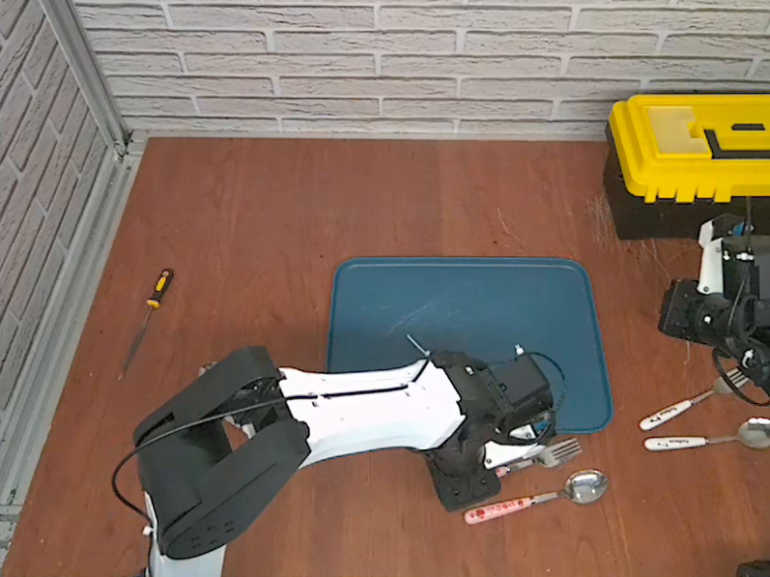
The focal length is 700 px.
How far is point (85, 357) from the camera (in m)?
0.971
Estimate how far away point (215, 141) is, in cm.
123.7
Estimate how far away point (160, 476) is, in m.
0.480
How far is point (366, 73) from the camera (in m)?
1.165
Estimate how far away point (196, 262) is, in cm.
107.0
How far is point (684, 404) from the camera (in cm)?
91.9
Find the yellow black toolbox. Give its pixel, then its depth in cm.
(675, 164), 97.2 cm
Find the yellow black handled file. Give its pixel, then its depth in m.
(161, 285), 1.031 m
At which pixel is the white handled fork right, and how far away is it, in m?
(648, 422), 0.902 m
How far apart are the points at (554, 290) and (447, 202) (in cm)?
22.5
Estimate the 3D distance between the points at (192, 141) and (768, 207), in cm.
93.6
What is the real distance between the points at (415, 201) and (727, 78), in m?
0.560
